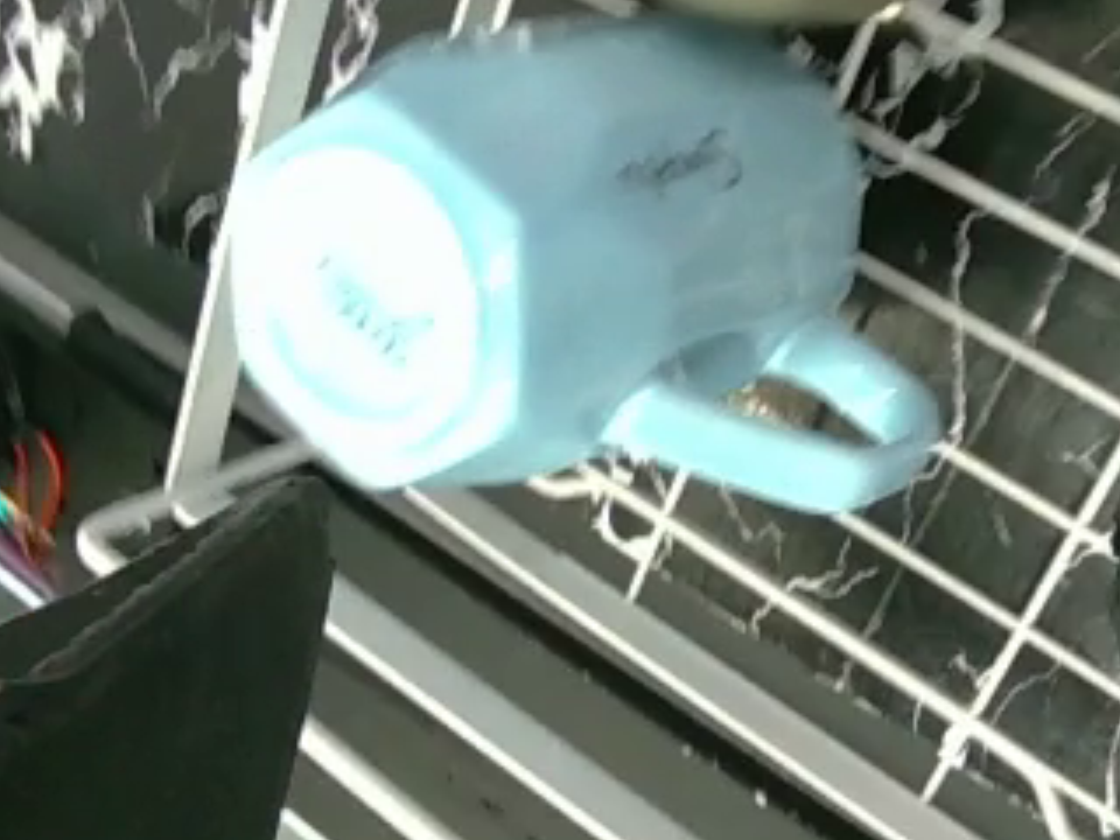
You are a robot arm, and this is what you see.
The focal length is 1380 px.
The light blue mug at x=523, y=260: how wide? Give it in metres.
0.078
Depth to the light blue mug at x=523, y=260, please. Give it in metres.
0.199
